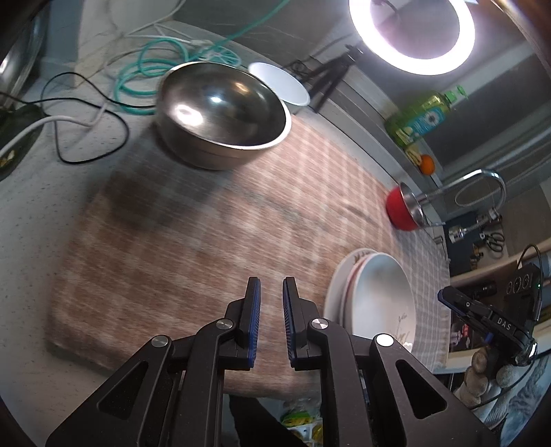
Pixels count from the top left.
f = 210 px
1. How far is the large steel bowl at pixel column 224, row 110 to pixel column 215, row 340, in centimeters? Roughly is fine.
24 cm
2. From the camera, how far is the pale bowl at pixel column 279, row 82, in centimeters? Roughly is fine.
27 cm
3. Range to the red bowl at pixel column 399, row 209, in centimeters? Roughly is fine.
37 cm
